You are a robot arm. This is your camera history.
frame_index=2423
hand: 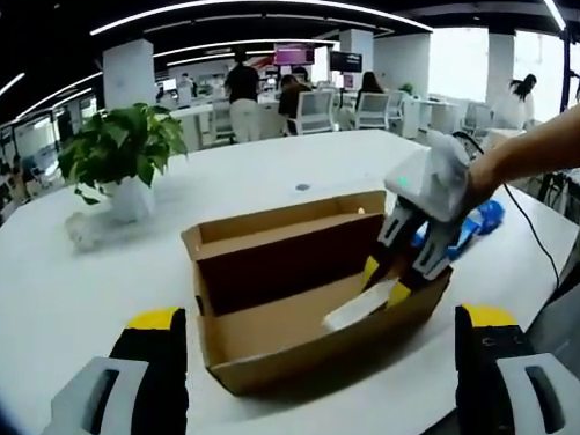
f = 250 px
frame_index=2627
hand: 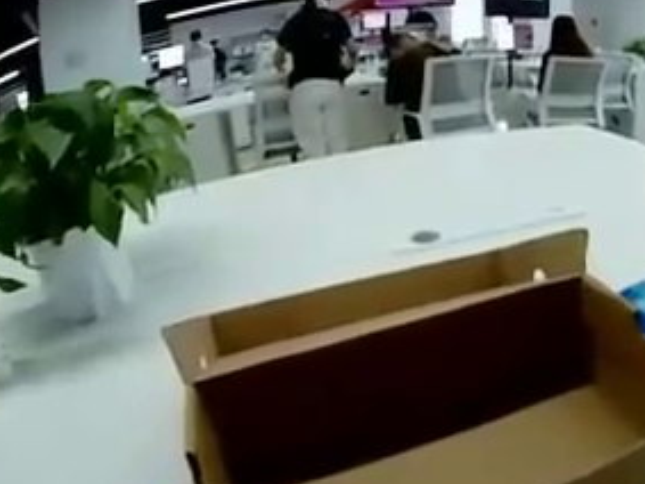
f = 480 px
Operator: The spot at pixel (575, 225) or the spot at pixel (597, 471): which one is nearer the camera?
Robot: spot at pixel (597, 471)
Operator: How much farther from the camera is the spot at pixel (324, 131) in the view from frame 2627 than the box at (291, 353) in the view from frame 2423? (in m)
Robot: 2.76
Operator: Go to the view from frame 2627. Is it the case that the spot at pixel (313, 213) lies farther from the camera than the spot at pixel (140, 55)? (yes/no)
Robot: No
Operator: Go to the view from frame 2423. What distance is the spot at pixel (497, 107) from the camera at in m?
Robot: 2.93
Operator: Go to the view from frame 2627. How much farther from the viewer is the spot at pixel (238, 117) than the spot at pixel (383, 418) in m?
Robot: 3.11
